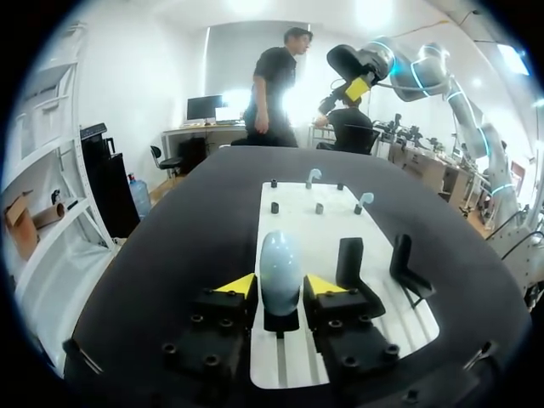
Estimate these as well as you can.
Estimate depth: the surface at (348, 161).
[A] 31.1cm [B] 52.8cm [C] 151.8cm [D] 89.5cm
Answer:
B
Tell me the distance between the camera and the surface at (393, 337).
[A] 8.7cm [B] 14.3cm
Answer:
A
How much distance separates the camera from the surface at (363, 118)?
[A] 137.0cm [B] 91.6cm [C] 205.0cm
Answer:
A
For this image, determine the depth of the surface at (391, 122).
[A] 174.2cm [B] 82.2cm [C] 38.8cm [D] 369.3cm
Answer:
A
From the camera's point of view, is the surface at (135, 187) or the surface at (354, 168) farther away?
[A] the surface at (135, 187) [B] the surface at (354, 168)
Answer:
A
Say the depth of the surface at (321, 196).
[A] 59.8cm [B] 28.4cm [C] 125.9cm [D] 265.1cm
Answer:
B
